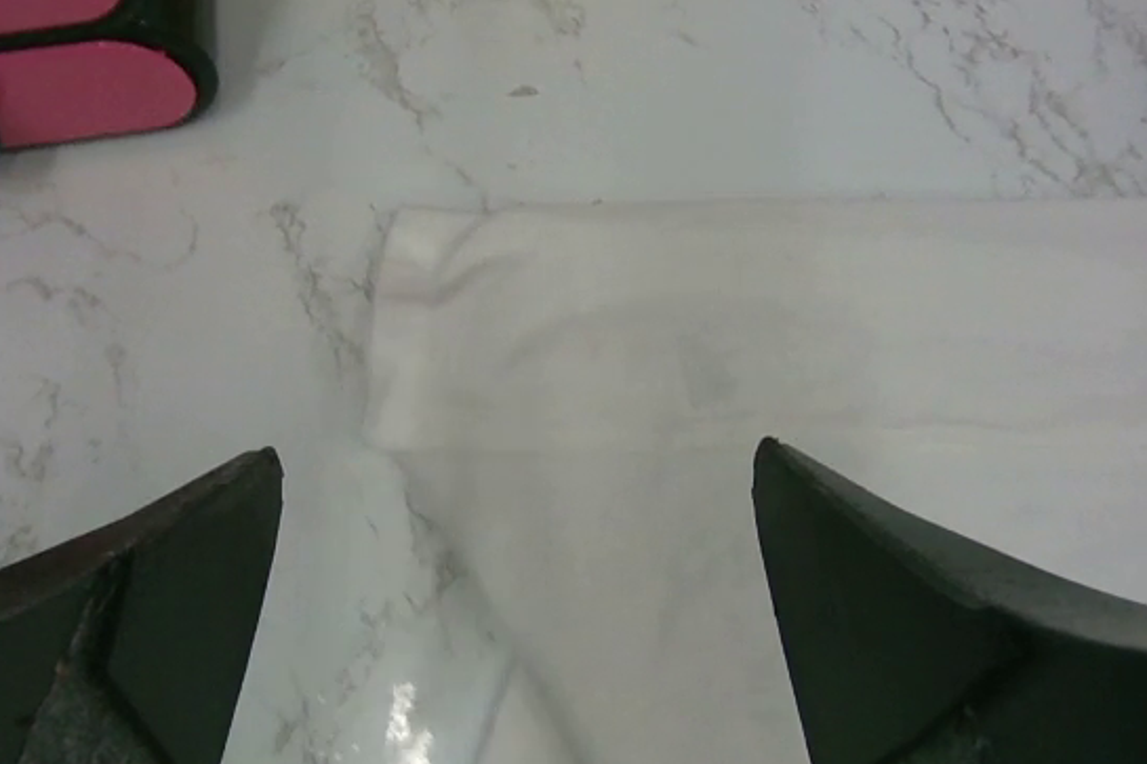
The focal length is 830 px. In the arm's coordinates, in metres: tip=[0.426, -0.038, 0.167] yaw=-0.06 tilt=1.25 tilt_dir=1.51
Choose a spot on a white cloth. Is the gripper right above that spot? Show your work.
White cloth: at (584, 371)
Where the gripper would land: (528, 572)
Error right in the image ≈ 0.022 m
Error up in the image ≈ 0.073 m
Image right, in the arm's axes = (cos(yaw), sin(yaw)) = (cos(-0.06), sin(-0.06)) = (0.998, -0.060)
Image up, in the arm's axes = (-sin(yaw), cos(yaw)) = (0.060, 0.998)
Move = error right × image right + error up × image up = 0.022 × (0.998, -0.060) + 0.073 × (0.060, 0.998) = (0.026, 0.072) m
Goal = tip + move = (0.426, -0.038) + (0.026, 0.072) = (0.452, 0.034) m
Distance to move = √(0.026² + 0.072²) = 0.077 m
Lined up (within 0.02 m)? 0.077 ≥ 0.02, so no
